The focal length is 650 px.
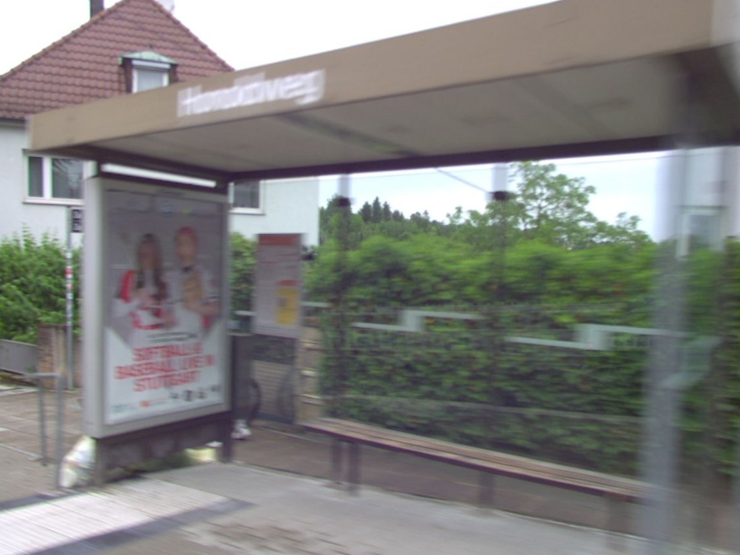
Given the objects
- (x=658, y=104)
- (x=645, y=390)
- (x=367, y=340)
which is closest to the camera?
(x=658, y=104)

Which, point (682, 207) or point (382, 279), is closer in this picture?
point (682, 207)

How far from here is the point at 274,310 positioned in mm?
5343

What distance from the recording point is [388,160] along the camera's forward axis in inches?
189

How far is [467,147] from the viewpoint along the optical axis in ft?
14.5

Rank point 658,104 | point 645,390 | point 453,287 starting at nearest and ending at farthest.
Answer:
point 658,104 < point 645,390 < point 453,287

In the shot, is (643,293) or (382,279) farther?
(382,279)

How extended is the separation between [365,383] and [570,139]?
3.96 m

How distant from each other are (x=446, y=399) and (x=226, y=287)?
2.60 metres

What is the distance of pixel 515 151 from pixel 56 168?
55.2 ft

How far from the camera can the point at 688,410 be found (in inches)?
218

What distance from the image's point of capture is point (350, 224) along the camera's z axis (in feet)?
16.6

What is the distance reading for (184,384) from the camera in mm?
5282

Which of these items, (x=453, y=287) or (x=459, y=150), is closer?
(x=459, y=150)

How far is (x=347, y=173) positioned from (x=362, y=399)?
3.07m

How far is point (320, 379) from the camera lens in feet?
25.1

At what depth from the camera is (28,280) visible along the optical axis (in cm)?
1195

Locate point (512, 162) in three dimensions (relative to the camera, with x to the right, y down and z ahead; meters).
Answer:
(0.91, -0.71, 4.24)

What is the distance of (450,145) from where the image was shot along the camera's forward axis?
446 centimetres

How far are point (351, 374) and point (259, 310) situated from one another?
2.20 metres

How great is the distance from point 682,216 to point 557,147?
1.76 meters

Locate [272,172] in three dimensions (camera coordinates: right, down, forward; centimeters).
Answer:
(-82, -85, 545)

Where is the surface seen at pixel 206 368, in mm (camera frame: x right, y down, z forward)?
(-1408, 762, 5488)
